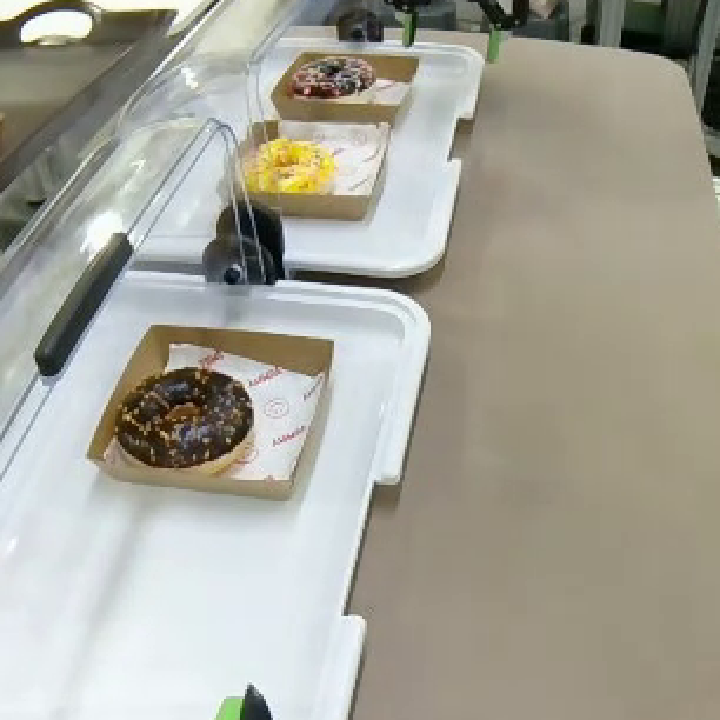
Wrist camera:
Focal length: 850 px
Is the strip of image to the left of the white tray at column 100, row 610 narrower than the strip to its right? Yes.
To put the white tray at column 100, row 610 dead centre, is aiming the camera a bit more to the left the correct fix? Yes.
